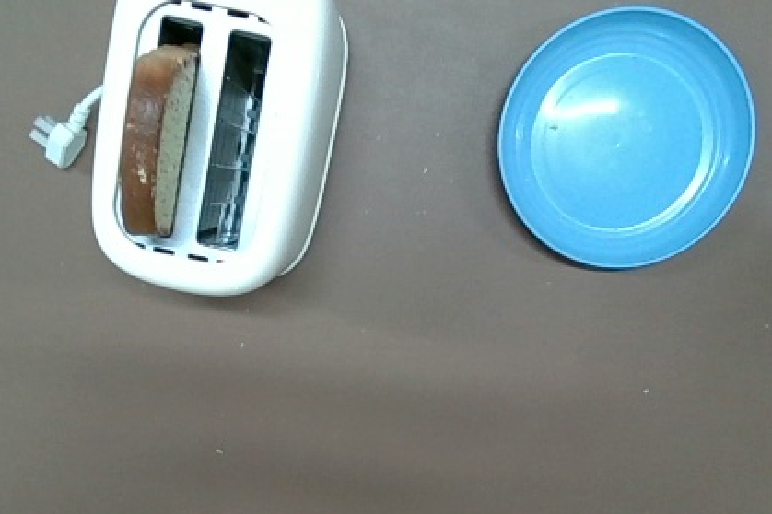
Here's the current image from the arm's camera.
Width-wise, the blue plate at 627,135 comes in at 19.9 cm.
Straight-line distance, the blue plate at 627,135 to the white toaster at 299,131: 29.0 cm.
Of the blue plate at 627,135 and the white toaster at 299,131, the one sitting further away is the blue plate.
